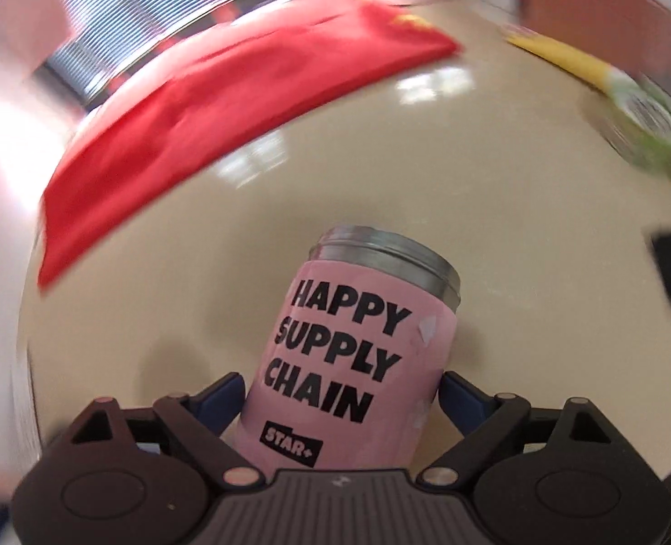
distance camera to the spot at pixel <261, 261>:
25.0 centimeters.
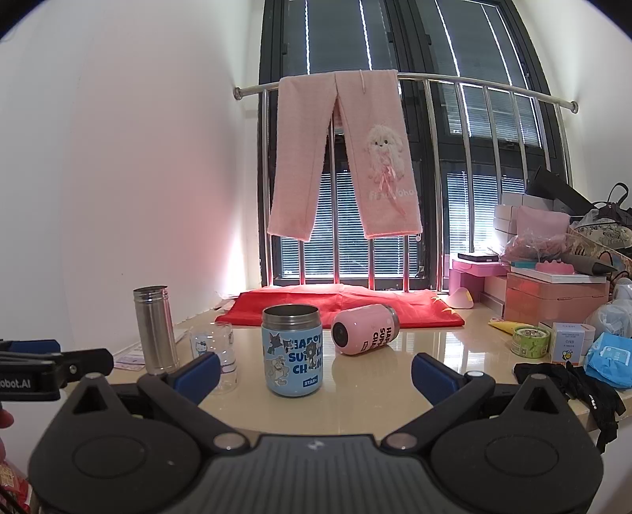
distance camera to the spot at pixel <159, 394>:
7.1 centimeters.
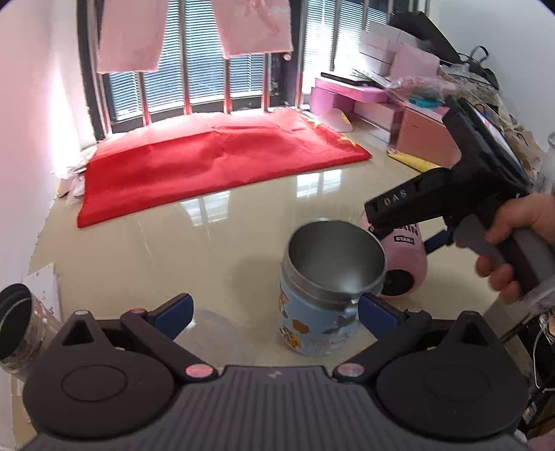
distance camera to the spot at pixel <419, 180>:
18.5 centimeters.
